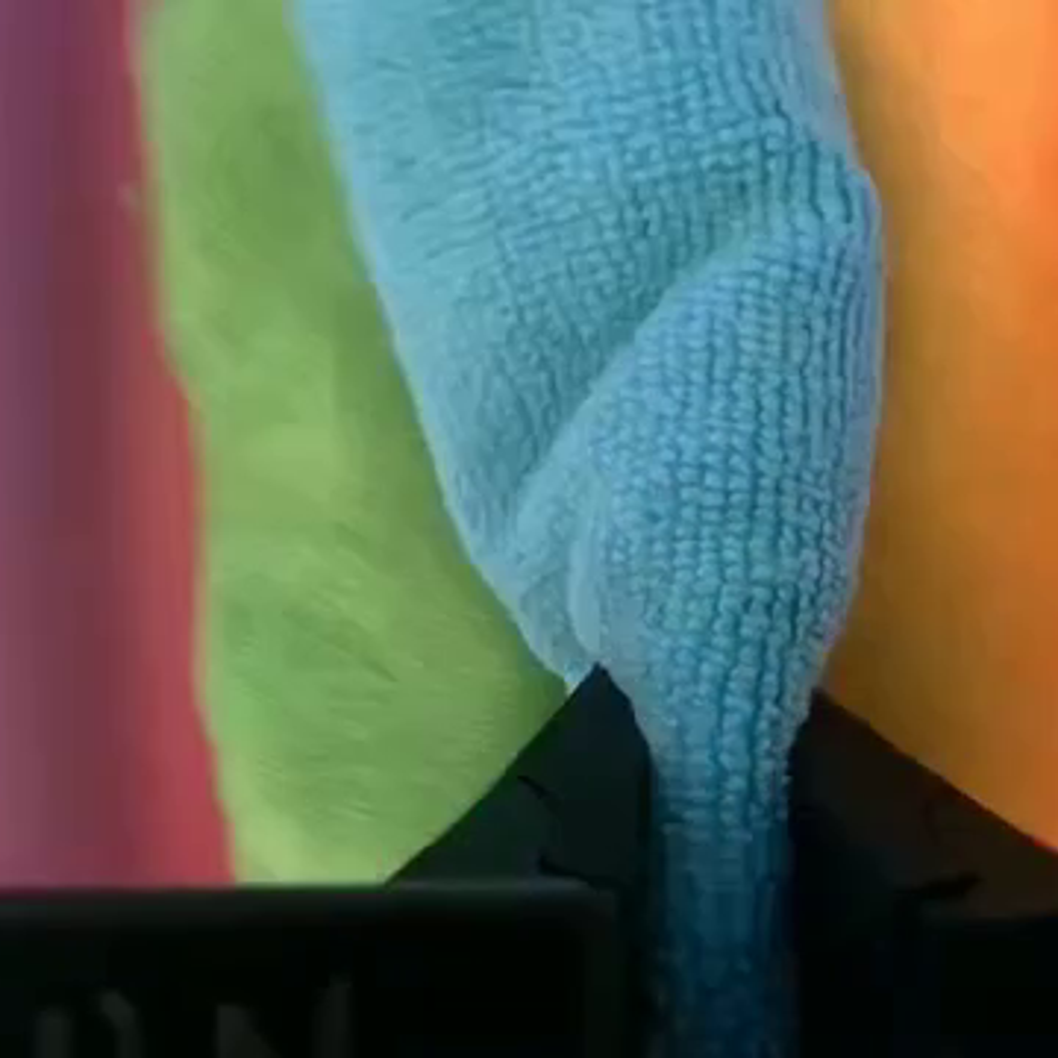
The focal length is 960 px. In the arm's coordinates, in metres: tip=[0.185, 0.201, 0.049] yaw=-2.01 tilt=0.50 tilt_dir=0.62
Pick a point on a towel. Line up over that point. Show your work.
Towel: pixel (606, 180)
Going straight down, the gripper lands at: (824, 617)
Gap right in the image ≈ -0.011 m
Gap up in the image ≈ 0.058 m
Image right, in the arm's axes = (cos(yaw), sin(yaw)) = (cos(-2.01), sin(-2.01)) = (-0.425, -0.905)
Image up, in the arm's axes = (-sin(yaw), cos(yaw)) = (0.905, -0.425)
Move = gap right · image right + gap up · image up = -0.011 · (-0.425, -0.905) + 0.058 · (0.905, -0.425) = (0.057, -0.015) m
New position = tip + move = (0.185, 0.201) + (0.057, -0.015) = (0.242, 0.186) m
Length of the move = √(0.057² + (-0.015)²) = 0.059 m
Lined up to begin with (within 0.02 m)? 0.059 ≥ 0.02, so no
